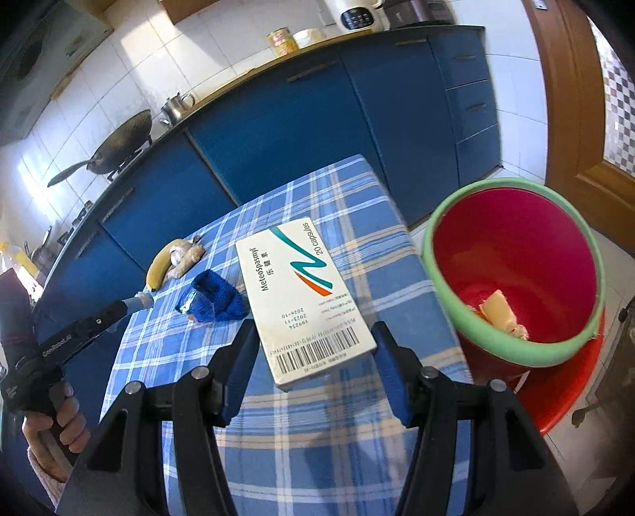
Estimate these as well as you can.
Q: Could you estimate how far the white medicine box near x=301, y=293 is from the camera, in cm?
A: Depth: 12.0 centimetres.
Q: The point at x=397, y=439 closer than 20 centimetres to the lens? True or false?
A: true
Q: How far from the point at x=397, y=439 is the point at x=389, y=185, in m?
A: 0.818 metres
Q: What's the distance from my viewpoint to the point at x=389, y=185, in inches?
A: The point at x=389, y=185 sits about 32.0 inches away.
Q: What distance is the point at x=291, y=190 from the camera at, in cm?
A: I'd say 44.5 centimetres.
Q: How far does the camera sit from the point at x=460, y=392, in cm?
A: Its depth is about 6.7 centimetres.
